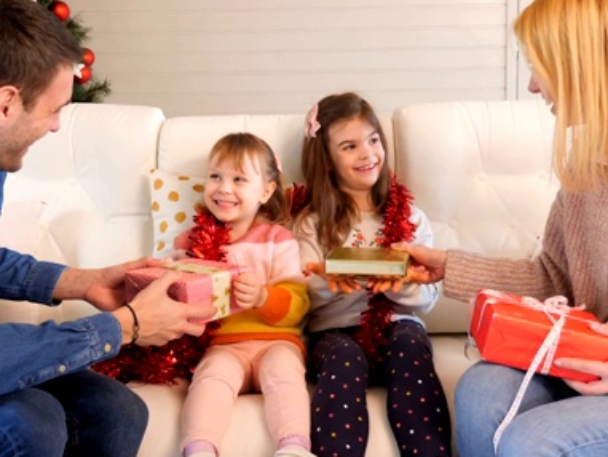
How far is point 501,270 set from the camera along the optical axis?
182 centimetres

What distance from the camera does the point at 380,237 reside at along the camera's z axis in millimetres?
2161

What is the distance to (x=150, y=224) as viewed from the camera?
7.77ft

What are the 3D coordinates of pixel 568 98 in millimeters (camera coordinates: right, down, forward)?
(499, -245, 1491)

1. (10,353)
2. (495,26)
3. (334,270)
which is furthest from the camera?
(495,26)

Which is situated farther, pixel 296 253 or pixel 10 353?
pixel 296 253

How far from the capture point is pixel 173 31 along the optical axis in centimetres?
444

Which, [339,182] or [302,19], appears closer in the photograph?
[339,182]

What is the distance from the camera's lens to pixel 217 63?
4.46 m

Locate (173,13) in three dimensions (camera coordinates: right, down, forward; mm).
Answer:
(-723, -1187, 4417)

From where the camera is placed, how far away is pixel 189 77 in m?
4.49

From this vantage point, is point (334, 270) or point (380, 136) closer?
point (334, 270)

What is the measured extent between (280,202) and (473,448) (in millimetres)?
927

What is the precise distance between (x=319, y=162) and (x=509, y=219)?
1.94 ft

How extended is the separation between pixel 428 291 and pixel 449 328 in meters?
0.28

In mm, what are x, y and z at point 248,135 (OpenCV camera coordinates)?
(-154, -259, 2213)

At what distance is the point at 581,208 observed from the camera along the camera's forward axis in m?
1.66

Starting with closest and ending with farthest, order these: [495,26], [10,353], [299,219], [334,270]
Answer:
[10,353] → [334,270] → [299,219] → [495,26]

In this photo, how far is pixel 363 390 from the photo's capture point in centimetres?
179

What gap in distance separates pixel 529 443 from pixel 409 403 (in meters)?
0.39

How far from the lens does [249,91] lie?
450 cm

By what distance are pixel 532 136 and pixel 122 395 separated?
4.54 ft

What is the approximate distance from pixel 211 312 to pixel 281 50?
2.99m
